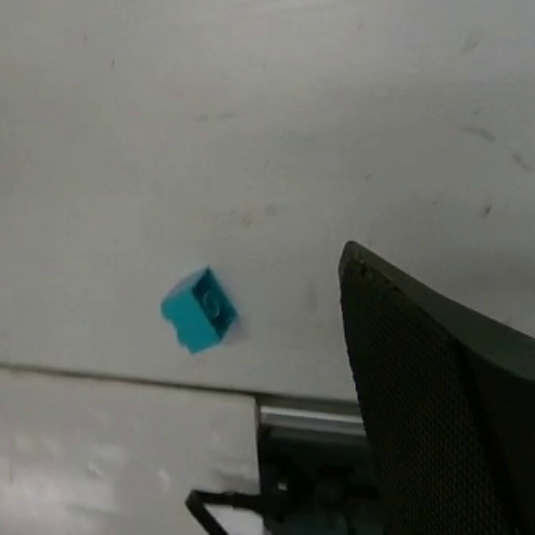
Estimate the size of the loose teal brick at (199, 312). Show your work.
Real size ≈ 3.6 cm
Edges: (181, 282), (218, 343)
Size in the image = sqrt((218 - 181)^2 + (343 - 282)^2) = 71 px
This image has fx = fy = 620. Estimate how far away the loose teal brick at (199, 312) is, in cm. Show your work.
Distance from the camera = focal length * real size / size in the image = 620 * 3.6 / 71 = 31.4 cm
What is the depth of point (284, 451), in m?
0.350
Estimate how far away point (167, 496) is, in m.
0.383
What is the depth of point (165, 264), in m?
0.346
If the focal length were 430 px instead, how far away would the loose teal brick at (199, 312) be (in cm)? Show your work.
Distance from the camera = focal length * real size / size in the image = 430 * 3.6 / 71 = 21.8 cm
